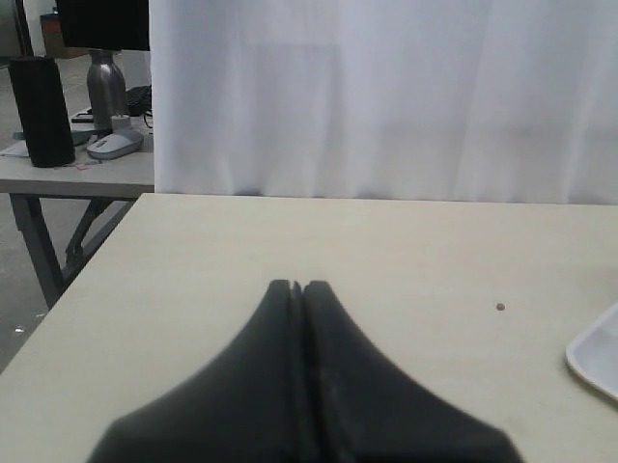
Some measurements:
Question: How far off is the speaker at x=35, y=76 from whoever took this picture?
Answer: Approximately 0.803 m.

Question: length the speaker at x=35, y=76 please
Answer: Maybe 0.188 m.

